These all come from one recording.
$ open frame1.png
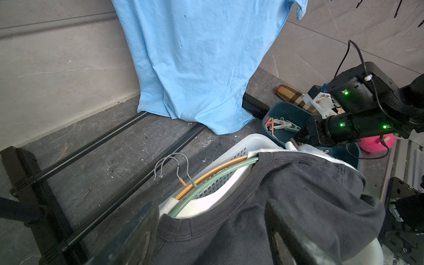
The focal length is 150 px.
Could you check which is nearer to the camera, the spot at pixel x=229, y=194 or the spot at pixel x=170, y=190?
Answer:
The spot at pixel x=229, y=194.
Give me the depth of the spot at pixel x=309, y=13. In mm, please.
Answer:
About 559 mm.
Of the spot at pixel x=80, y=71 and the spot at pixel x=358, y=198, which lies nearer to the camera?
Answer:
The spot at pixel x=358, y=198.
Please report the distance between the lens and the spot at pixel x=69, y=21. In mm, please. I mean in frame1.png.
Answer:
About 339 mm.
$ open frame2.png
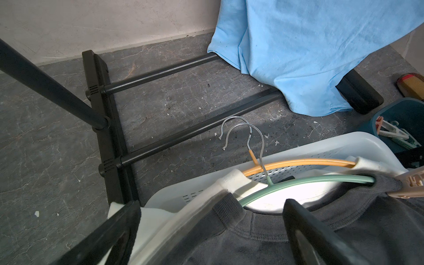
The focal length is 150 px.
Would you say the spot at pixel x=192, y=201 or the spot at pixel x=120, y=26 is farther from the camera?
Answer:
The spot at pixel x=120, y=26.
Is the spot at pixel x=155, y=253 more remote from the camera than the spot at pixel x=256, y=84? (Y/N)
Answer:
N.
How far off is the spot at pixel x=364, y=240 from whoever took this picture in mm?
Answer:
About 152 mm.
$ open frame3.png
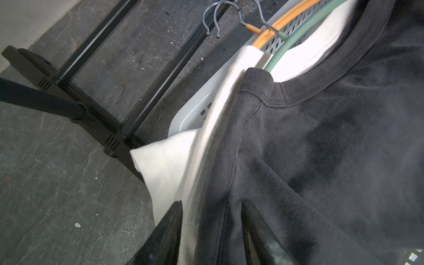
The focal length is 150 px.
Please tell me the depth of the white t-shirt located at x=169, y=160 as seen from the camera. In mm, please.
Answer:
About 129 mm.
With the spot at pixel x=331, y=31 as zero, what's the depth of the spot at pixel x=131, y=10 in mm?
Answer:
About 138 mm.
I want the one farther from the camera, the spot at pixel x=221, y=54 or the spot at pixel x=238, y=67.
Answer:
The spot at pixel x=221, y=54.
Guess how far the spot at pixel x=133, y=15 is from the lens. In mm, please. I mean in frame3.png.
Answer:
About 302 mm.
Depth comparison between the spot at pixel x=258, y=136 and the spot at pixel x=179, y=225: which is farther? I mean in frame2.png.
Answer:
The spot at pixel x=258, y=136.
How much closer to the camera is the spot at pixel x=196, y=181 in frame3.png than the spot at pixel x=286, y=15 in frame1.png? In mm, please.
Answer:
245 mm.
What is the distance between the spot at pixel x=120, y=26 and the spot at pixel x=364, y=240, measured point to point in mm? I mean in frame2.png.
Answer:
About 574 mm.
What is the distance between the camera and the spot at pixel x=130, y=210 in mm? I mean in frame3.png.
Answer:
About 236 mm.
